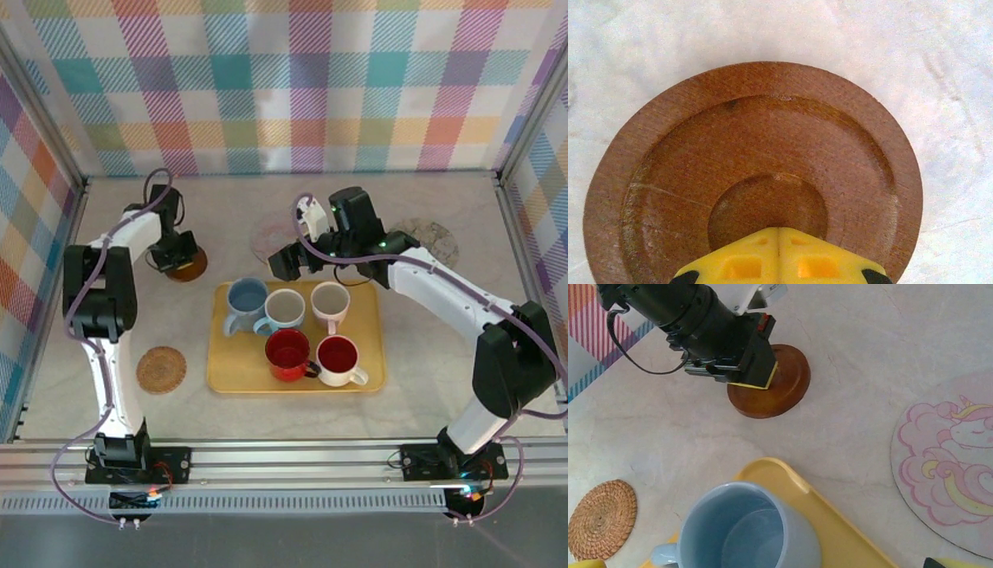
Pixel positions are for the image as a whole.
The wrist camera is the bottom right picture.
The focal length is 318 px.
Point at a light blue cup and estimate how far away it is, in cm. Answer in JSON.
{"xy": [748, 548], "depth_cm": 31.0}
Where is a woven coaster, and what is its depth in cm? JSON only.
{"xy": [601, 519], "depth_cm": 39.9}
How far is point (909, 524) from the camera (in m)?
0.274
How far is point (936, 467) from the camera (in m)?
0.286
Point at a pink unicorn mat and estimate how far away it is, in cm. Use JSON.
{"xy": [966, 475], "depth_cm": 27.5}
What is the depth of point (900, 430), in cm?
31.4
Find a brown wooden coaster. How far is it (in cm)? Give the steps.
Location: (784, 386)
Endpoints: (741, 412), (805, 356)
Size in the image = √((805 - 741)² + (412 - 356)²) = 85 px
True size ≈ 10.4 cm
Distance from the camera = focal length · true size / size in the image = 318 · 10.4 / 85 = 38.9 cm
